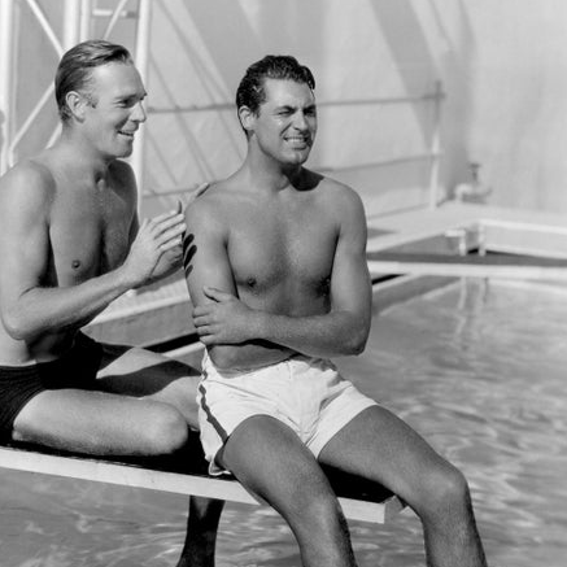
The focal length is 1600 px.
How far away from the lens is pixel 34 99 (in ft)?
21.4

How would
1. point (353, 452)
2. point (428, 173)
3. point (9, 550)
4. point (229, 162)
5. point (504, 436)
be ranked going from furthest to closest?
point (428, 173) > point (229, 162) > point (504, 436) > point (9, 550) > point (353, 452)

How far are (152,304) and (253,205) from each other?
3338 mm

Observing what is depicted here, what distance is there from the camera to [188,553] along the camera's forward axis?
375cm

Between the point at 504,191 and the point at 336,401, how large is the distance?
8.74 meters

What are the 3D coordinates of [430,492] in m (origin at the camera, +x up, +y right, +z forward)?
(-0.36, 0.25, 2.76)

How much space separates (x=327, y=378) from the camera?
9.84ft

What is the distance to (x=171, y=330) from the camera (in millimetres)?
6412

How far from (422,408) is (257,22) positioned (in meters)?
2.99

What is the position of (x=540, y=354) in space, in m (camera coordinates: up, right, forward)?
(-0.33, 1.17, 7.30)

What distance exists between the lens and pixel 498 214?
9.75 metres

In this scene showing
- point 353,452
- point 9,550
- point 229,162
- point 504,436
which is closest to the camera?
point 353,452

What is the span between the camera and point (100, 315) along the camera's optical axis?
599cm

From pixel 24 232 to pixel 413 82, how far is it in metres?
7.40

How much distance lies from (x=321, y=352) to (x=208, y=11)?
522 cm

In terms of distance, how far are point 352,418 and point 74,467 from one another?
0.54 m

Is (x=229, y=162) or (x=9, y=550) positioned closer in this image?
(x=9, y=550)

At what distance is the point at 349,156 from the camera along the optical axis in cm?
954

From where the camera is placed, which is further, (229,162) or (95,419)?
(229,162)

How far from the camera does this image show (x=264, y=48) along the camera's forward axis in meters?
8.44

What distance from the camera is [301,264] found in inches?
119

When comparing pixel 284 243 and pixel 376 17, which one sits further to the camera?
pixel 376 17

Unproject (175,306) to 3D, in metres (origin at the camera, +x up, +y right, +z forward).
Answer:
(-0.09, -0.43, 6.44)
